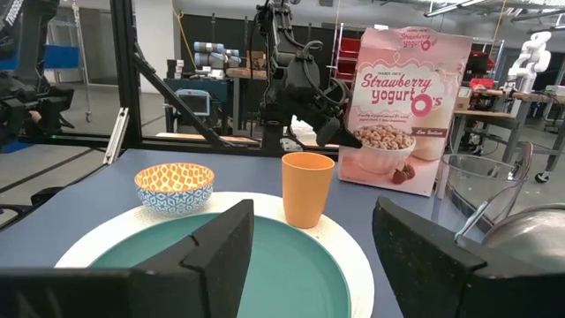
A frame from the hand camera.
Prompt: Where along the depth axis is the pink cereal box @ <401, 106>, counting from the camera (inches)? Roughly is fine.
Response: Around 23 inches.

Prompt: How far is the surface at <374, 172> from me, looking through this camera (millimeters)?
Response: Looks like 621 millimeters.

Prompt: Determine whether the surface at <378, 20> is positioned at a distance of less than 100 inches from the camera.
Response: No.

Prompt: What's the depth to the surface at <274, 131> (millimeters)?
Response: Maybe 734 millimeters.

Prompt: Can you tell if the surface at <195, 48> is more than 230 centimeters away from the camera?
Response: Yes.

